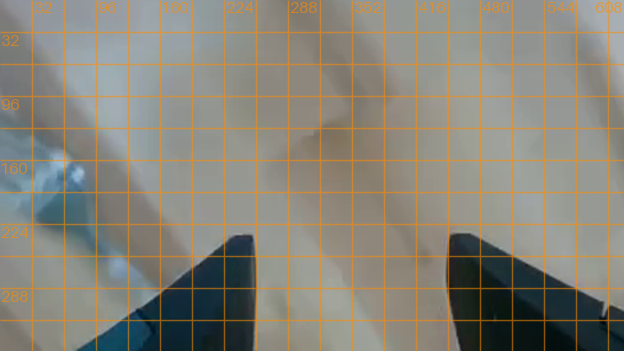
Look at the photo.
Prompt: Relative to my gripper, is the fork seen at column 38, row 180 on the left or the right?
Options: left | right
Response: left

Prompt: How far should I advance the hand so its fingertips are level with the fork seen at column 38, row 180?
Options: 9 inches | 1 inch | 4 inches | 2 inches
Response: 4 inches

